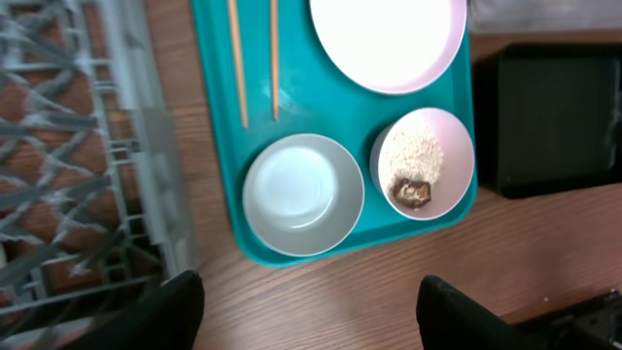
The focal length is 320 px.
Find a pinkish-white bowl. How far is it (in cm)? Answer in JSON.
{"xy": [452, 136], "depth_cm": 36.3}
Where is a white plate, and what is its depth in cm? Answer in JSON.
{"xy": [392, 39], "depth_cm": 35.5}
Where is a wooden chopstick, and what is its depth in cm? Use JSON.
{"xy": [234, 25], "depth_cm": 31.0}
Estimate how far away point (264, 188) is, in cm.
33.5
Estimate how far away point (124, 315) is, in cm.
6.5
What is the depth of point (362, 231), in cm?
37.6
